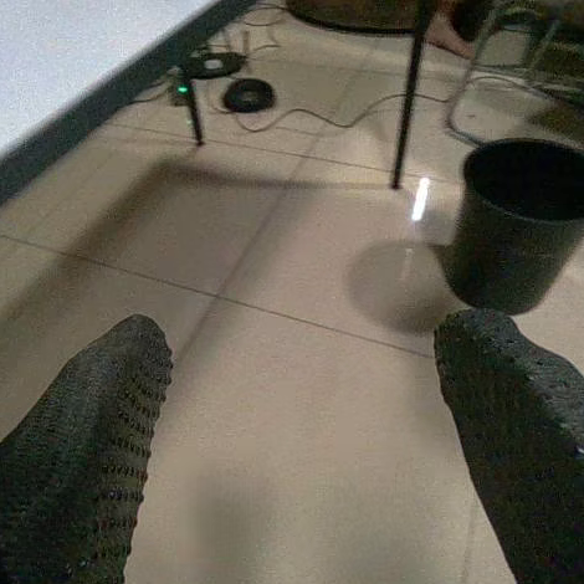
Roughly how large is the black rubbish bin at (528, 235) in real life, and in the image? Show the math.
Physical size ≈ 32.4 cm
Endpoints: (514, 313), (547, 142)
Size in the image = √((547 − 514)² + (313 − 142)²) = 174 px
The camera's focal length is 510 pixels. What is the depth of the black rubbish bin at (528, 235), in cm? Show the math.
Distance from the camera = focal length × physical size / size in the image = 510 × 32.4 / 174 = 95.0 cm
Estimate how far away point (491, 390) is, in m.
0.079
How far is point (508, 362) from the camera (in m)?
0.074
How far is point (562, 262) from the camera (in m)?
0.893
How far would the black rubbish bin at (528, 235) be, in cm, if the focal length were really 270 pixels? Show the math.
Distance from the camera = focal length × physical size / size in the image = 270 × 32.4 / 174 = 50.3 cm
